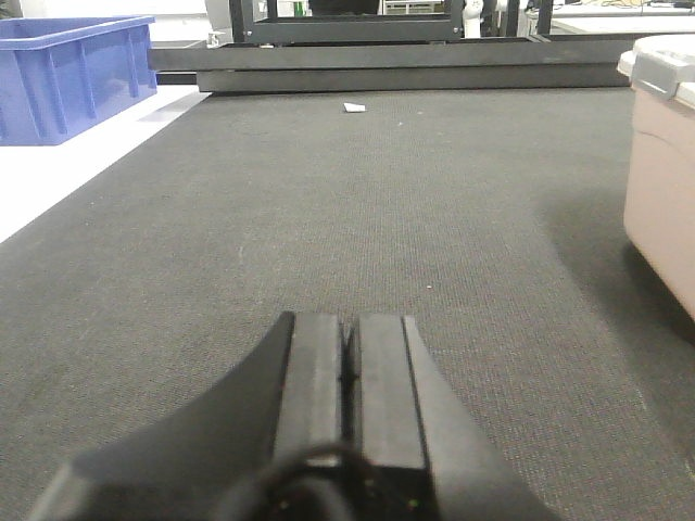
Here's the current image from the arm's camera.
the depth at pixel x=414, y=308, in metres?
The camera is 0.359 m from pixel x=414, y=308.
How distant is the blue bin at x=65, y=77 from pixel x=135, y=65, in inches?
I'd say 6.7 in.
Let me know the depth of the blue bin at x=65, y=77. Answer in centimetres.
The camera is 80.9 cm from the blue bin at x=65, y=77.
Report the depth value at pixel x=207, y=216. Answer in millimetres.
Maybe 515 mm.
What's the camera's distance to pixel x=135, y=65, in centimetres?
I'd say 96.0 cm.
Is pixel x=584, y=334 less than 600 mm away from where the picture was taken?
yes
